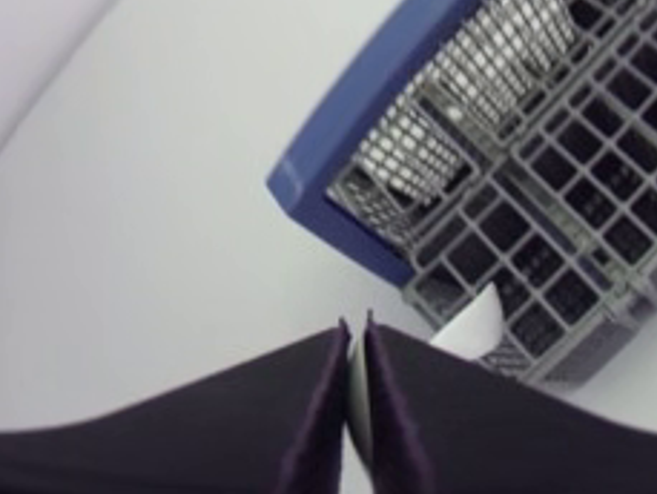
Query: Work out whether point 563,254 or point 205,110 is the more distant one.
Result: point 205,110
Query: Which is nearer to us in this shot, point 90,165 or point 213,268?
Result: point 213,268
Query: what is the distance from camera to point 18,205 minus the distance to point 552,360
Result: 0.463 m
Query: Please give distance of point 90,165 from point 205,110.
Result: 0.160 m
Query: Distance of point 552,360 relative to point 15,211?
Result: 0.644 m
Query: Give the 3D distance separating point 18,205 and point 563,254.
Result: 0.640 m
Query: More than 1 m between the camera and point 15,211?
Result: no
